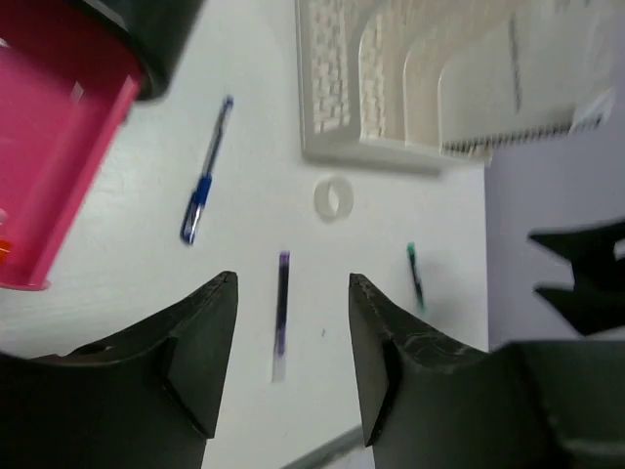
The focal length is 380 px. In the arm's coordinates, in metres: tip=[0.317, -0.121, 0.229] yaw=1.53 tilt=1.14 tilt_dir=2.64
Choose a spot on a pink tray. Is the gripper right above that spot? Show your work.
Pink tray: at (49, 166)
Where the gripper would land: (109, 270)
Gap right in the picture ≈ -0.067 m
Gap up in the picture ≈ 0.049 m
Picture right, in the arm's axes = (cos(yaw), sin(yaw)) = (cos(1.53), sin(1.53)) = (0.041, 0.999)
Picture up, in the arm's axes = (-sin(yaw), cos(yaw)) = (-0.999, 0.041)
Move = gap right × picture right + gap up × picture up = -0.067 × (0.041, 0.999) + 0.049 × (-0.999, 0.041) = (-0.052, -0.065) m
Goal = tip + move = (0.317, -0.121) + (-0.052, -0.065) = (0.265, -0.186) m
Length of the move = √((-0.052)² + (-0.065)²) = 0.083 m
Lined up (within 0.02 m)? 0.083 ≥ 0.02, so no
